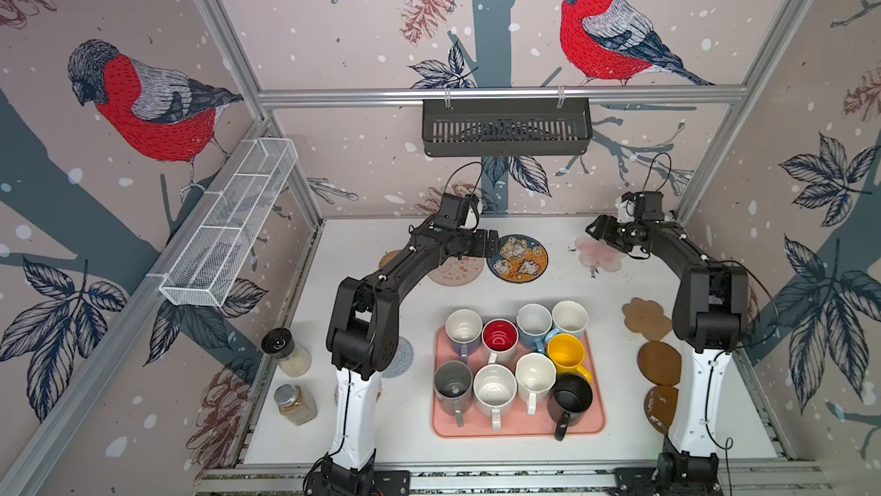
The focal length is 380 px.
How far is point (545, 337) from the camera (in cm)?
86.4
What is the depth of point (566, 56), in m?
0.909
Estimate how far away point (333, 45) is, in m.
0.887
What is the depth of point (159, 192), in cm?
69.1
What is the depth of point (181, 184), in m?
0.745
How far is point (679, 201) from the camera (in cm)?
122.8
